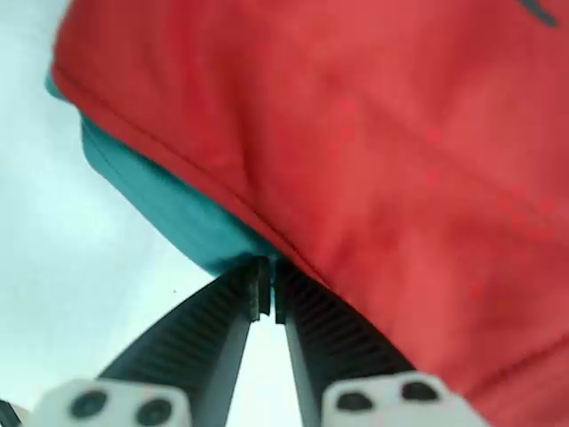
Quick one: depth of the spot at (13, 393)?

approximately 22.1 centimeters

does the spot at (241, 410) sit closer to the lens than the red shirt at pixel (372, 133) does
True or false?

false

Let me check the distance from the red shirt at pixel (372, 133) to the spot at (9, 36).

approximately 15.1 centimeters

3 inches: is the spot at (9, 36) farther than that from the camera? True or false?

true

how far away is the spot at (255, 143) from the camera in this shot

approximately 16.3 centimeters

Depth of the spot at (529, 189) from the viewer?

approximately 18.9 centimeters

